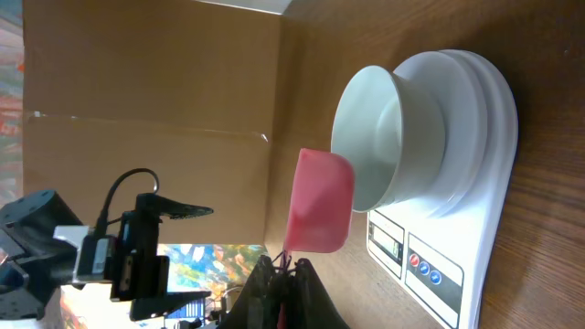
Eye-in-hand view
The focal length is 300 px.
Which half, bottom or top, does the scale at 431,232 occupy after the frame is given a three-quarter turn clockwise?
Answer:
top
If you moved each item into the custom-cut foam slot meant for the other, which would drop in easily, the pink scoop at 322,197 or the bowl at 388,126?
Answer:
the pink scoop
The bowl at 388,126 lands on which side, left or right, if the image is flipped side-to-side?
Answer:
left
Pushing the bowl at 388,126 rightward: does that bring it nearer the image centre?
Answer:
no
